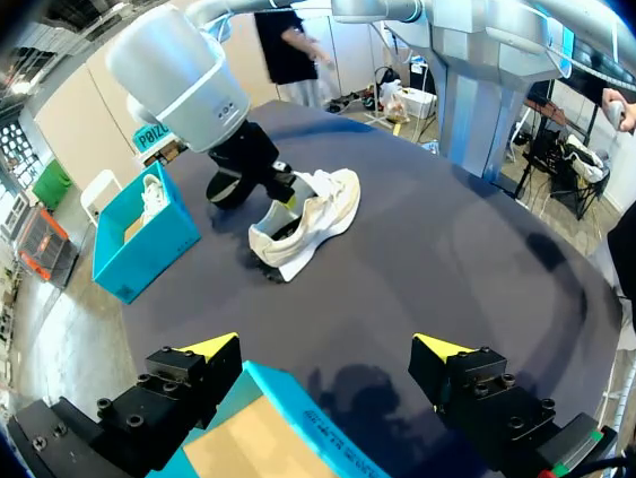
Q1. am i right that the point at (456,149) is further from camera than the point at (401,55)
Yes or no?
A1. No.

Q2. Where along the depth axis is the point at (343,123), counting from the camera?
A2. 78.5 centimetres or so.

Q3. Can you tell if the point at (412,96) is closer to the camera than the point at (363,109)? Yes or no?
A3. Yes.

